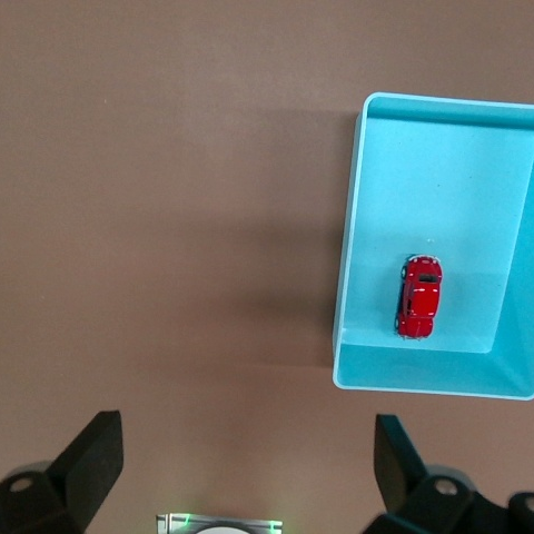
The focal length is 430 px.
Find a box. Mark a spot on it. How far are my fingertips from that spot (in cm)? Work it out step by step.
Where the fingertips would meet: at (252, 425), depth ≈ 16.4 cm
Box: at (480, 186), depth ≈ 52.9 cm
Ahead = object depth - fingertip depth = 52.9 - 16.4 = 36.5 cm
Right of the fingertips ≈ 25.7 cm
Down from the fingertips ≈ -16.2 cm
Total distance = √(ahead² + right² + down²) = √(36.5² + 25.7² + (-16.2)²) = 47.5 cm
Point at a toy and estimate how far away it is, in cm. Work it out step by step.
Location: (419, 272)
Opposite edges: (414, 338), (424, 254)
Apparent size = √((424 - 414)² + (338 - 254)²) = 85 px
Actual size ≈ 10.8 cm
Depth = focal length × actual size / apparent size = 430 × 10.8 / 85 = 54.6 cm
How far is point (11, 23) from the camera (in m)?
0.49
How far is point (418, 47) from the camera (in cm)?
49.1
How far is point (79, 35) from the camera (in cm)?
49.1
